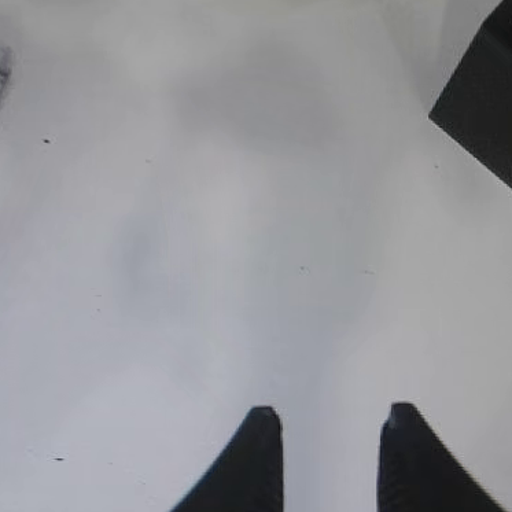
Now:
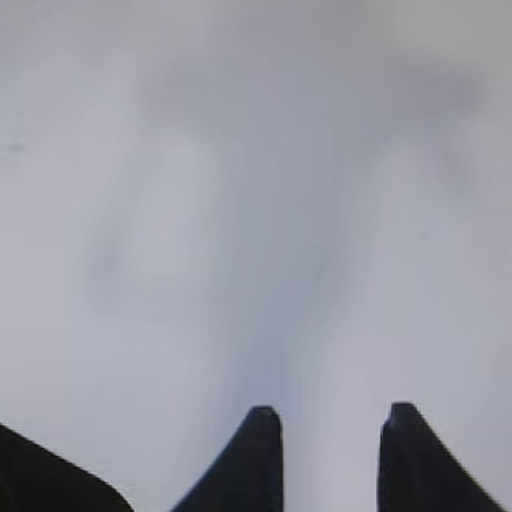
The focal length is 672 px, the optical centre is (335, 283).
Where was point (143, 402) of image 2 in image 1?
out of view
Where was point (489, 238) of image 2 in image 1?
out of view
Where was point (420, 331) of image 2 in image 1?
out of view
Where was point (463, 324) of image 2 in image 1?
out of view
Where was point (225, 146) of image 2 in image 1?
hidden
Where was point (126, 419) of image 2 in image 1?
out of view
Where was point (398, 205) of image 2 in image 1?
out of view
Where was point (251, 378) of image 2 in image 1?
out of view
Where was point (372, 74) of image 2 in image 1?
hidden
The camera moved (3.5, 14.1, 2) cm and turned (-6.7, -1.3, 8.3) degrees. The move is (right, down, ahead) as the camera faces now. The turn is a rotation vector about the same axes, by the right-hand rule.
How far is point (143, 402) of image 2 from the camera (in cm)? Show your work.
Same point in image 1: out of view, so can't triangulate
Depth by eye ≈ 35.2 cm
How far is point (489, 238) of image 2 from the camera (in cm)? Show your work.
Same point in image 1: out of view, so can't triangulate
Depth by eye ≈ 35.6 cm
